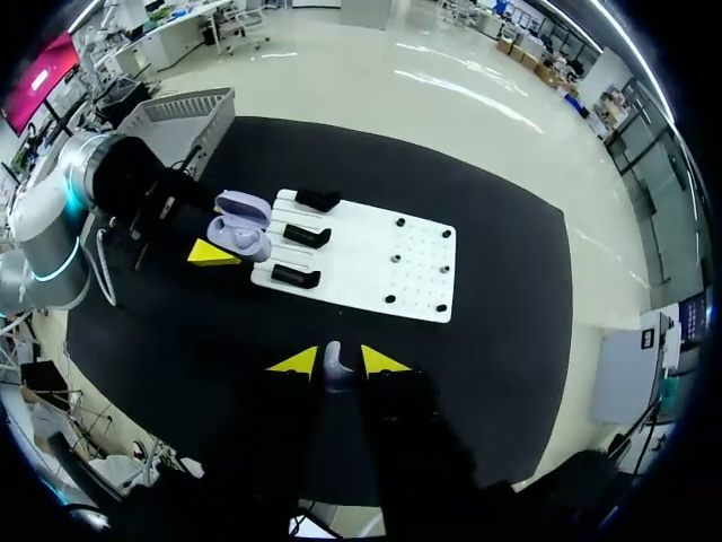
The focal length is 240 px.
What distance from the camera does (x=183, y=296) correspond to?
0.30 meters

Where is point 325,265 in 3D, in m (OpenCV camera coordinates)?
(-0.030, 0.003, 0.332)

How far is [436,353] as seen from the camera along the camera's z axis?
0.31 m

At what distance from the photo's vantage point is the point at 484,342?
0.32 meters

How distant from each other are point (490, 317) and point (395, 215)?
0.23 metres

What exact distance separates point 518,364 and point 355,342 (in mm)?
299

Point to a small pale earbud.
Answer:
(336, 359)

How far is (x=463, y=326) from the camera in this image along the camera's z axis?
12.90 inches

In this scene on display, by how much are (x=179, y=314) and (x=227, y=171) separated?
26.0cm

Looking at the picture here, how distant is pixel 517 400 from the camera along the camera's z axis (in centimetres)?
29.5

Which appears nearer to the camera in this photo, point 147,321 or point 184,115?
point 147,321

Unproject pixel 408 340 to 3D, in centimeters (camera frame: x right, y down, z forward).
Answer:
(8.7, 10.8, 31.7)

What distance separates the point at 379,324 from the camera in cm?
32.0

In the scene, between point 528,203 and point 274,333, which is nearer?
point 274,333

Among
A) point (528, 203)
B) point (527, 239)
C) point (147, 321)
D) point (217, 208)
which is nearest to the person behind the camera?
point (217, 208)

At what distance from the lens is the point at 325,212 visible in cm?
35.4

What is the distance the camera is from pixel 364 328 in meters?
0.32

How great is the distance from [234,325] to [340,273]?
0.553 feet
